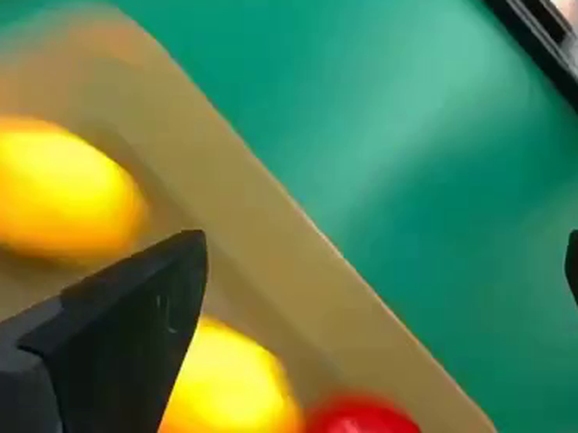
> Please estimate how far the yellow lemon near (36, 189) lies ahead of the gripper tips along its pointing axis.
0.061 meters
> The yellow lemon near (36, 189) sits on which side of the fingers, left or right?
Left
